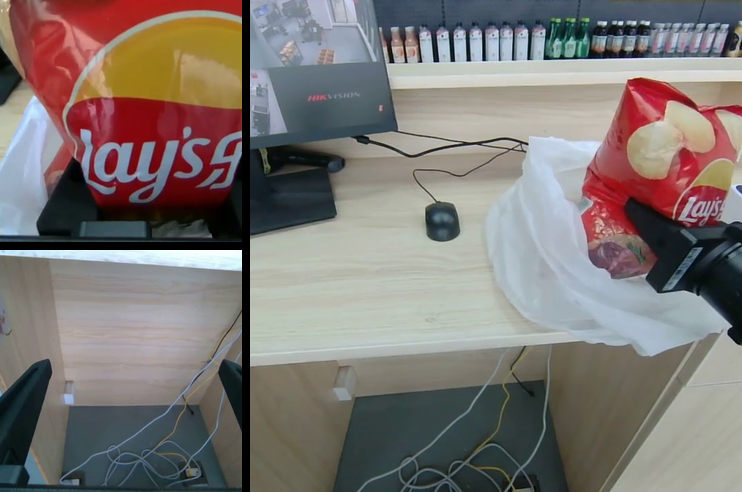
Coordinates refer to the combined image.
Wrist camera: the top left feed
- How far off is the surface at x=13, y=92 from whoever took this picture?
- The depth is 567 millimetres.
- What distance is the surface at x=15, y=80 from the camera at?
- 593 millimetres from the camera.
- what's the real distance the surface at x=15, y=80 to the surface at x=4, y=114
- Best guess: 144 millimetres.
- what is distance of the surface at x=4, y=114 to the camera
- The camera is 481 millimetres from the surface at x=4, y=114.
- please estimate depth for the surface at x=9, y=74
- That's 641 millimetres.
